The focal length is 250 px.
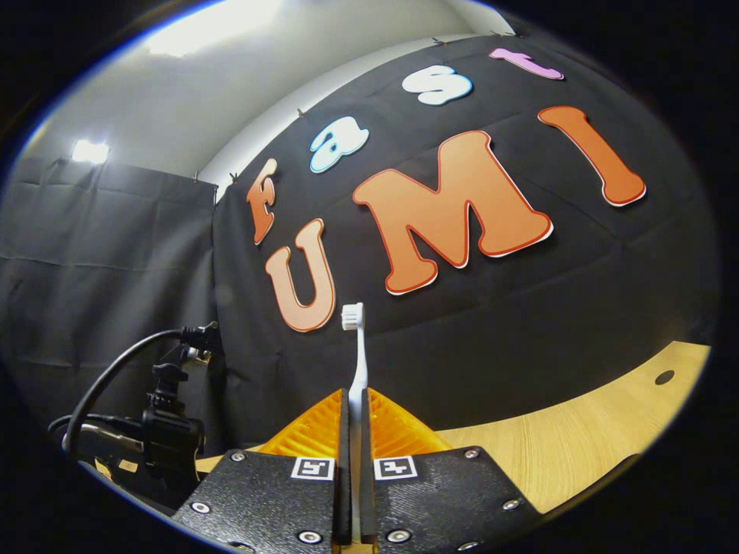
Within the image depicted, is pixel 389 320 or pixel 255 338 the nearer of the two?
pixel 389 320

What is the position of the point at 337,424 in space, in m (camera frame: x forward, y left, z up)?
(0.096, 0.014, -0.078)

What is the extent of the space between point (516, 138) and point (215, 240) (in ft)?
3.932

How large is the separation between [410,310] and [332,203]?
14.36 inches

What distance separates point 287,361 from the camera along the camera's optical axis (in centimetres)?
70.3

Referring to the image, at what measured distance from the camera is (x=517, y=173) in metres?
0.355

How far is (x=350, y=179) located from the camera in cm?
58.2

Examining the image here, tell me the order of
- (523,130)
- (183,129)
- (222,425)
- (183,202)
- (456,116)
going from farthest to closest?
(183,129) → (183,202) → (222,425) → (456,116) → (523,130)

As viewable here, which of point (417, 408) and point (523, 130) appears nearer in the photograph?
point (523, 130)

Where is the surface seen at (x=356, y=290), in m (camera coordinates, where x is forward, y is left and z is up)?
(0.573, 0.031, -0.035)

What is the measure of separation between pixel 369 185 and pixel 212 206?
3.109ft

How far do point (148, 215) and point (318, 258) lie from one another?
2.753 ft

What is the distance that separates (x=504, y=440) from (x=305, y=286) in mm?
642

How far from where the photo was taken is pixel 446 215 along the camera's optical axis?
0.440 meters

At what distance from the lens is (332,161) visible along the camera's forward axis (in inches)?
24.57

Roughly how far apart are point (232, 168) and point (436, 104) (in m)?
1.219

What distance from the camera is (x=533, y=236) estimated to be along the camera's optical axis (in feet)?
1.146

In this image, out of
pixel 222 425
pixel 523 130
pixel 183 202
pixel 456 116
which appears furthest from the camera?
pixel 183 202

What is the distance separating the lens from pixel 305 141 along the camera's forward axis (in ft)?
2.339

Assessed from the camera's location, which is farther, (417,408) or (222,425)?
(222,425)

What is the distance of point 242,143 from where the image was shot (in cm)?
122.3

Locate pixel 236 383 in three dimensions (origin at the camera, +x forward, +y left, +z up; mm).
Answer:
(799, 524, -483)

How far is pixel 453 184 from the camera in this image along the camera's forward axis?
42.7cm
